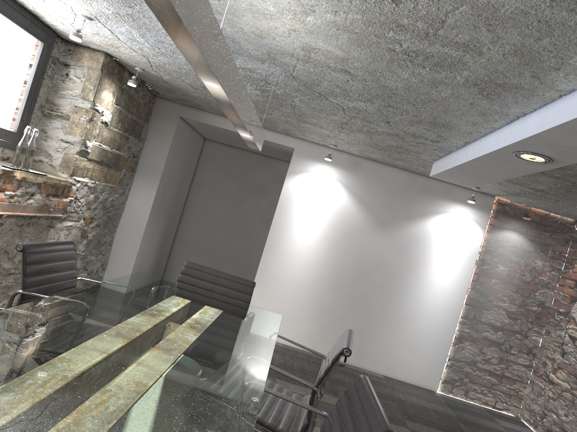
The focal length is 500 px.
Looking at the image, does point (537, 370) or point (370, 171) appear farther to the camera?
point (370, 171)

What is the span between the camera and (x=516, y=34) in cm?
180

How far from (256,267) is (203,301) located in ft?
13.0

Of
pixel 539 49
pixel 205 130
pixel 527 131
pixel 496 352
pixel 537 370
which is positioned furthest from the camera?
pixel 205 130

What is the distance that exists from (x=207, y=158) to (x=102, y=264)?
7.10 ft

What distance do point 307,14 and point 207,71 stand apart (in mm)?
871

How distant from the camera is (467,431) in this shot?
4239mm

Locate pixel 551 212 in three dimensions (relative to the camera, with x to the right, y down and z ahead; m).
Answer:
(2.07, -0.02, 3.94)

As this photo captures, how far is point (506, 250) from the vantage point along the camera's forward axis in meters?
4.58

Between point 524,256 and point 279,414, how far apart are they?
2857 mm

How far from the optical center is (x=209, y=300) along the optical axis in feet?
9.28

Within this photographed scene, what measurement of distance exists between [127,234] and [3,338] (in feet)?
13.3

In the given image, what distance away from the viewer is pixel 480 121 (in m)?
2.91

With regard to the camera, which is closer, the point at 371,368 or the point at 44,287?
the point at 44,287

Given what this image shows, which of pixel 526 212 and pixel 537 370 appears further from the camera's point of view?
pixel 526 212

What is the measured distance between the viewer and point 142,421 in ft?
3.90

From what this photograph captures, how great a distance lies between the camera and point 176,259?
6.74m

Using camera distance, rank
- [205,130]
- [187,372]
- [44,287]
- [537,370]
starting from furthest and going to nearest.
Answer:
[205,130] → [537,370] → [44,287] → [187,372]

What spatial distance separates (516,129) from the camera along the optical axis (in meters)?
2.66

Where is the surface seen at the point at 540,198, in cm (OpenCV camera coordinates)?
(212, -15, 422)

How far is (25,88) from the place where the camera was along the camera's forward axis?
3.76 metres

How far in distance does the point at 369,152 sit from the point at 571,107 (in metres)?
2.84

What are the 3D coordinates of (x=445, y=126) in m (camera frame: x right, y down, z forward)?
(1.02, -0.58, 3.24)
